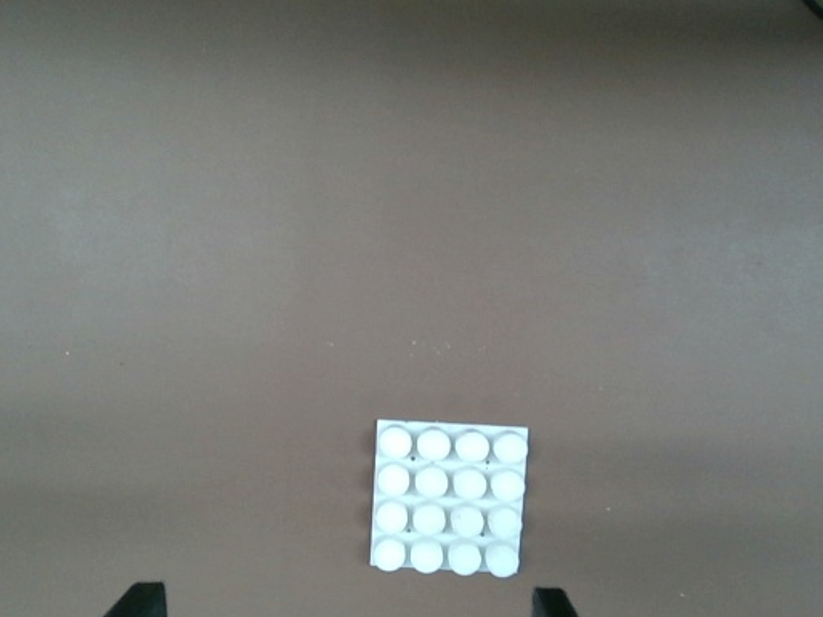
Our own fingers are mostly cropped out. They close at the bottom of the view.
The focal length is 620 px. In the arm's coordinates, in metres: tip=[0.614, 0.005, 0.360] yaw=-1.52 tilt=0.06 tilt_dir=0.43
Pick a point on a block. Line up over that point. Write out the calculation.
Block: at (450, 479)
Spot straight below the gripper: (387, 417)
Gap right in the picture ≈ 0.051 m
Gap up in the picture ≈ -0.053 m
Picture right, in the arm's axes = (cos(yaw), sin(yaw)) = (cos(-1.52), sin(-1.52)) = (0.051, -0.999)
Picture up, in the arm's axes = (-sin(yaw), cos(yaw)) = (0.999, 0.051)
Move = gap right · picture right + gap up · picture up = 0.051 · (0.051, -0.999) + (-0.053) · (0.999, 0.051) = (-0.050, -0.054) m
Goal = tip + move = (0.614, 0.005) + (-0.050, -0.054) = (0.564, -0.049) m
Distance to move = √((-0.050)² + (-0.054)²) = 0.074 m
Already lined up (within 0.02 m)? 0.074 ≥ 0.02, so no
